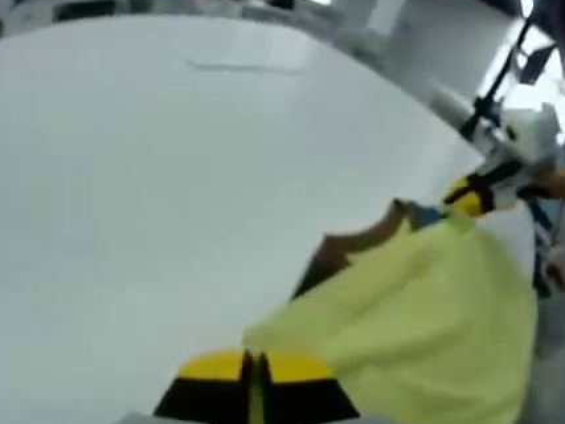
Q1. How far from the spot at (139,17) is the yellow garment at (421,333)? Use a full sentence.
A1. The segment joining the yellow garment at (421,333) and the spot at (139,17) has a length of 96.9 cm.

Q2. Which is further off, the yellow garment at (421,333) or the spot at (208,40)? Use a full sentence.
A2. In this photo, of the yellow garment at (421,333) and the spot at (208,40), the more distant one is the spot at (208,40).

Q3. What is the distance between the camera and the spot at (260,269)? Tell me briefly.
A3. The scene depth at the spot at (260,269) is 17.2 cm.

Q4. Depth to the spot at (443,415), please. Tell me briefly.
A4. The spot at (443,415) sits 12.3 cm from the camera.

Q5. What's the range from the camera to the spot at (428,423)? Tell me briefly.
A5. The spot at (428,423) sits 11.7 cm from the camera.

Q6. What distance is the spot at (95,406) from the camera at? Use a full sentence.
A6. The spot at (95,406) appears at a camera distance of 8.4 cm.

Q7. Distance of the spot at (139,17) from the lens? Tell me briefly.
A7. The spot at (139,17) is at a depth of 62.6 cm.

Q8. Estimate how far from the lens the spot at (281,164) is. Use a full sentence.
A8. The distance between the lens and the spot at (281,164) is 25.9 cm.

